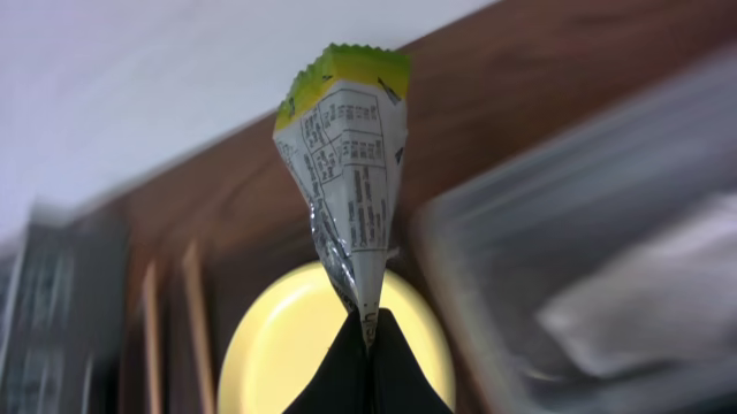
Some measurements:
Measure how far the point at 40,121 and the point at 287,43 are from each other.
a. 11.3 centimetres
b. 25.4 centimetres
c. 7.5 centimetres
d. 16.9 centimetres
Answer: b. 25.4 centimetres
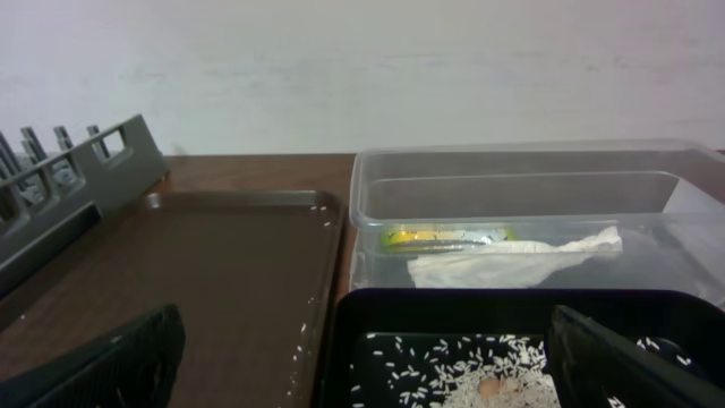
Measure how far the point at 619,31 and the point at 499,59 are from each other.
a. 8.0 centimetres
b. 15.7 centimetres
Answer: b. 15.7 centimetres
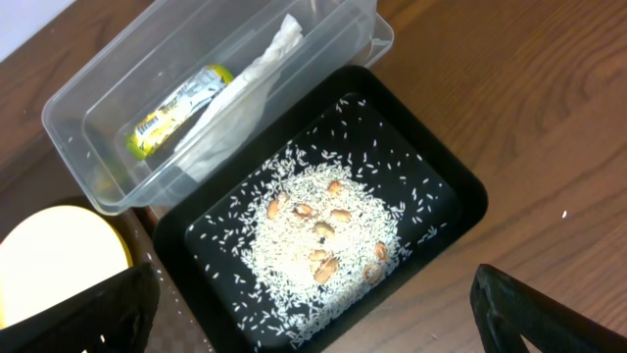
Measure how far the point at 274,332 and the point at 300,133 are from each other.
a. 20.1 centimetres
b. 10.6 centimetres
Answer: a. 20.1 centimetres
